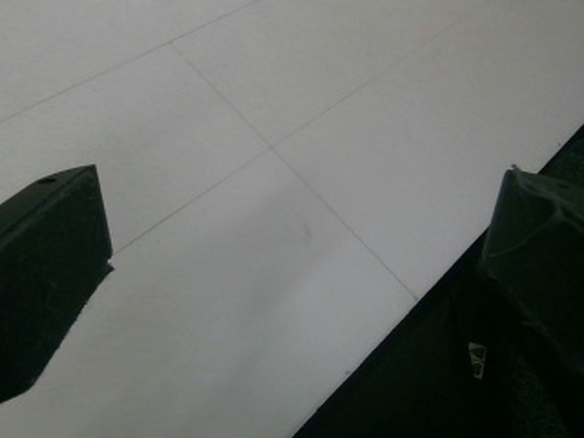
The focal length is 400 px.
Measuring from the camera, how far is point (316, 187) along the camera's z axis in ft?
0.688

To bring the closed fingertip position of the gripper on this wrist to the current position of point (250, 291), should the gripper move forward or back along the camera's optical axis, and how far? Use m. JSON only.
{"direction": "forward", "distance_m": 0.072}

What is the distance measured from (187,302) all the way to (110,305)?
32 mm

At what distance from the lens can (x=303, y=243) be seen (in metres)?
0.195

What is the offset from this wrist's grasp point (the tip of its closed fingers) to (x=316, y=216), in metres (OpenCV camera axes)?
(0.013, 0.003, 0.095)

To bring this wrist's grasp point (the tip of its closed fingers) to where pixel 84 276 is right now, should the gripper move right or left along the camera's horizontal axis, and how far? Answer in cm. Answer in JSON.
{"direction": "left", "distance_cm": 4.5}

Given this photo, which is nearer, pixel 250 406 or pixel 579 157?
pixel 250 406

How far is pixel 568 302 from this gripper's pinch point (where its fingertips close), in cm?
6.4

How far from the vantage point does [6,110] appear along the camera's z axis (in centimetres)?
19.2

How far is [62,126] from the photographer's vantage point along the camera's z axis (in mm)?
194

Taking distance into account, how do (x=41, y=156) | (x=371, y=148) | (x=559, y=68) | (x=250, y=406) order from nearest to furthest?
(x=250, y=406), (x=41, y=156), (x=371, y=148), (x=559, y=68)

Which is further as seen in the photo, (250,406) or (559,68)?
(559,68)

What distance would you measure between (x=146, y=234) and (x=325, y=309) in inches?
3.53

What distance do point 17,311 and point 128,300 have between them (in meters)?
0.104

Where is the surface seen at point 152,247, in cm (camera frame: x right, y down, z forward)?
(-6.4, 1.3, 17.8)

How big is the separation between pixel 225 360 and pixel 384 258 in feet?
0.299

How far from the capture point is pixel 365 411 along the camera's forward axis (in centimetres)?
18.2

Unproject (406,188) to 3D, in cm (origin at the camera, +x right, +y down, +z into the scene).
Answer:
(6.2, -1.7, 22.1)

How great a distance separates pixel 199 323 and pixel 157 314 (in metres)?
0.018

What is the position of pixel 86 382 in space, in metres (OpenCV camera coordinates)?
(-0.081, 0.064, 0.151)

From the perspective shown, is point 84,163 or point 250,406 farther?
point 84,163

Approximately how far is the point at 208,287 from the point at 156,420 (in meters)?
0.056

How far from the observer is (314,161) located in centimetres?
21.6

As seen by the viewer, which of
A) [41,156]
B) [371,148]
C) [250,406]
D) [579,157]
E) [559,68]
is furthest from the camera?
[559,68]

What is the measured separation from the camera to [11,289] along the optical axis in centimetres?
6.5

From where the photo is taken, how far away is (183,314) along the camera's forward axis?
16.9 cm

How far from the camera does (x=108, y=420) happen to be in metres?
0.147
